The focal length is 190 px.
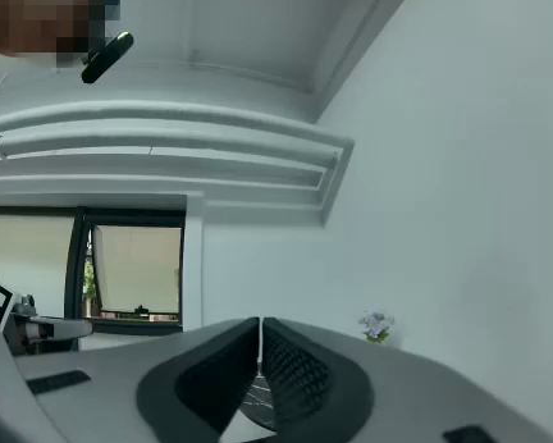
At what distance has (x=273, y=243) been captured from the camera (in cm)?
135.3

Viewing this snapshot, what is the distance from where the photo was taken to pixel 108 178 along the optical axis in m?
1.04

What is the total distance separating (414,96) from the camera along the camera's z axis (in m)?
0.74

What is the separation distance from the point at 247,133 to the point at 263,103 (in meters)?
0.68

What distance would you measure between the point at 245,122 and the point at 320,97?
1317 mm

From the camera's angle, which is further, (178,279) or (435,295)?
(178,279)

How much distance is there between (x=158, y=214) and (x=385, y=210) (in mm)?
1560

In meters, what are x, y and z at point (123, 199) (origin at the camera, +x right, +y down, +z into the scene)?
(-1.087, -0.162, 1.138)

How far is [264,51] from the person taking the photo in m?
1.62

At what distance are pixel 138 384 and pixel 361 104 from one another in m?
1.47

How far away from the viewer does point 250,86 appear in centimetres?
173.8

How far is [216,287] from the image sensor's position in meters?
1.13

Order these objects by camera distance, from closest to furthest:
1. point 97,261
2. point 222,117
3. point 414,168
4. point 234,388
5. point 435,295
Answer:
point 234,388, point 435,295, point 414,168, point 222,117, point 97,261

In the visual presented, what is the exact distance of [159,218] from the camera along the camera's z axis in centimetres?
134.1

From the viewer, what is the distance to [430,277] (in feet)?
2.31

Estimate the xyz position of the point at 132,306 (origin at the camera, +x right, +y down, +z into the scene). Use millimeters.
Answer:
(-1199, 721, 1295)

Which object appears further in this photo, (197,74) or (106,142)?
(197,74)

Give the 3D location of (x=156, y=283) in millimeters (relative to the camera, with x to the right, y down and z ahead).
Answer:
(-991, 521, 1394)

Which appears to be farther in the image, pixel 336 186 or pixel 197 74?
pixel 197 74

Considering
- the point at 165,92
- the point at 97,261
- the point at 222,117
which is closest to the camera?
the point at 222,117

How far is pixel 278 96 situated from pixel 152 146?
1418 mm

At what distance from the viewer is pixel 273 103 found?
176.9 cm

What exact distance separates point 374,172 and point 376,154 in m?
0.10
